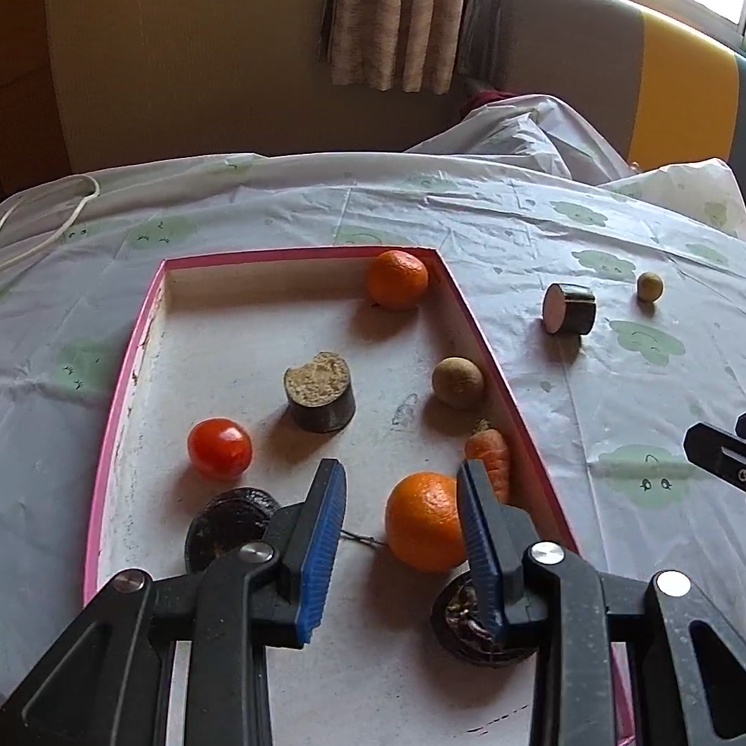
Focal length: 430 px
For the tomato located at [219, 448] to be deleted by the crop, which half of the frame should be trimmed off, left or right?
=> left
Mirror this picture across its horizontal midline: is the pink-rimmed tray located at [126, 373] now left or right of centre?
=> left
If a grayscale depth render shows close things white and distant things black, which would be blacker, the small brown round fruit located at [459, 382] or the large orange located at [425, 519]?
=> the small brown round fruit
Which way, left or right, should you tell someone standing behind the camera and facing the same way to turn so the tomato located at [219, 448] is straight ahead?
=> left
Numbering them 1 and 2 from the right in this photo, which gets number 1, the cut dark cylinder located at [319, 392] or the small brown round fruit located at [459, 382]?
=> the small brown round fruit
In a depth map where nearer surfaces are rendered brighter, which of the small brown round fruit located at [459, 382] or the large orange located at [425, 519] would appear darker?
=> the small brown round fruit
